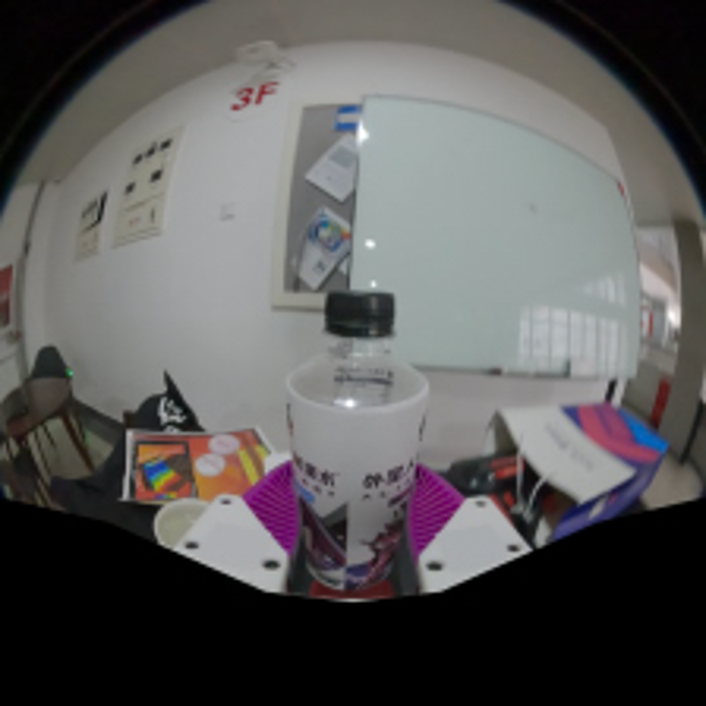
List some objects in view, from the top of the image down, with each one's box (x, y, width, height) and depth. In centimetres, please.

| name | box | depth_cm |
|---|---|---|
| glass whiteboard | [350, 98, 290, 280] | 64.6 |
| grey bulletin board | [271, 104, 85, 205] | 93.9 |
| orange magazine | [123, 429, 148, 75] | 35.7 |

